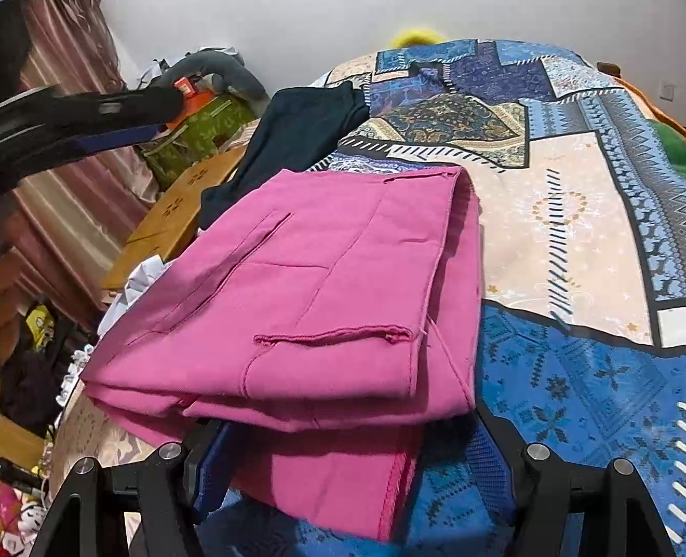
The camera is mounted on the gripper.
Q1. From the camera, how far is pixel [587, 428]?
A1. The camera is 9.9cm from pixel [587, 428].

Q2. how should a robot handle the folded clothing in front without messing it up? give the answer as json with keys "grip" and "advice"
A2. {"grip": "gentle but firm, across all the layers", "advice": "keep it level and move slowly so it doesn't unfold"}

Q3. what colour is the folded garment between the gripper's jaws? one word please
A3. pink

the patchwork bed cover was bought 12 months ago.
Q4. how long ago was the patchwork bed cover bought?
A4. 12 months ago

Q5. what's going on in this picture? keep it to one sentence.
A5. a black gripper is around a folded piece of clothing on a bed with a patchwork-patterned cover, with more fabric and assorted items in the background.

